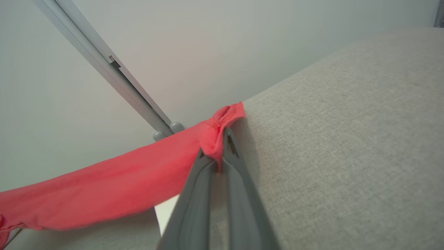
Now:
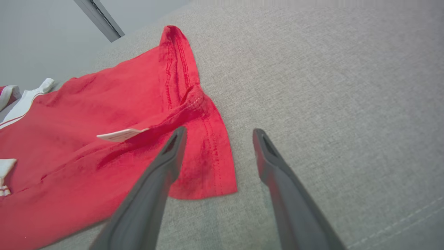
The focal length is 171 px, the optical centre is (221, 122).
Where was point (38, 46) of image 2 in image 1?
[74, 134]
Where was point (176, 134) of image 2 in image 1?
moved
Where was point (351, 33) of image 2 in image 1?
out of view
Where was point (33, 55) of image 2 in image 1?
[68, 142]
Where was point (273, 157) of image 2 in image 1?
on the gripper
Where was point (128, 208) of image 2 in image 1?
on the gripper
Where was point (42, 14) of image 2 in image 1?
[80, 103]
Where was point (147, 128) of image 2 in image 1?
moved
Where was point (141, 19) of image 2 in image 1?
[185, 101]
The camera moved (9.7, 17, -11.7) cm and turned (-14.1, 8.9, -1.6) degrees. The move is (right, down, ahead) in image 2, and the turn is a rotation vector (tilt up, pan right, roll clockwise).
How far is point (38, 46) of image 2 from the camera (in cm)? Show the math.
Match in image 1: (74, 134)
Lens distortion: too large to triangulate
Depth ≈ 56.4 cm
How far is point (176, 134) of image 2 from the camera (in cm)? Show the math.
Match in image 1: it moved, so can't triangulate
Depth ≈ 9.9 cm
